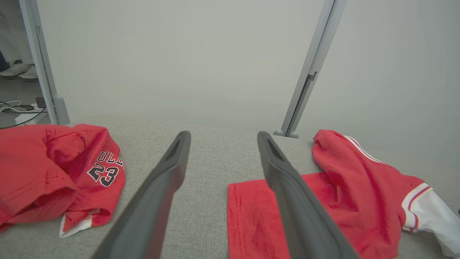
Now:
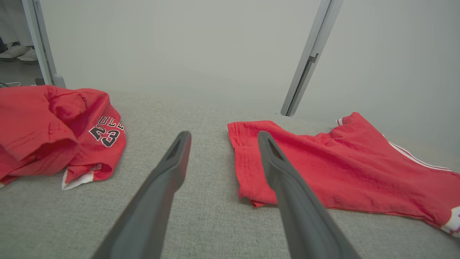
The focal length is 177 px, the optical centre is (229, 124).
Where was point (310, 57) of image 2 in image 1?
[309, 75]
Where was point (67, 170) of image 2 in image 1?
[65, 216]
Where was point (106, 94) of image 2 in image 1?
[105, 129]
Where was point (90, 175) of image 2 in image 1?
[89, 220]
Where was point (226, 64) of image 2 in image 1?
[226, 84]
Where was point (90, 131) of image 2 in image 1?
[89, 172]
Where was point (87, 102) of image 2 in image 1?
[86, 141]
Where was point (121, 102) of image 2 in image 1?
[120, 130]
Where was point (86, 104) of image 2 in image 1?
[85, 143]
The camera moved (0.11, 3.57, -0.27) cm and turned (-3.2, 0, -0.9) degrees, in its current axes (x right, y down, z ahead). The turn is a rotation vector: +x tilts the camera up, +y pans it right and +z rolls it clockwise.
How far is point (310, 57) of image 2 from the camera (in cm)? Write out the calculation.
Match in image 1: (309, 75)
Lens distortion: small
With the camera's turn undone = (309, 75) rotated by (3.2, 0, 0.9) degrees = (311, 65)
Parallax in y = 65 - 57 = 8 px, too small to triangulate
Depth by eye ~ 66.0 cm
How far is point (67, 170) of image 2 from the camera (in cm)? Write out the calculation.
Match in image 1: (65, 216)
Lens distortion: too large to triangulate
Depth by eye ~ 19.0 cm
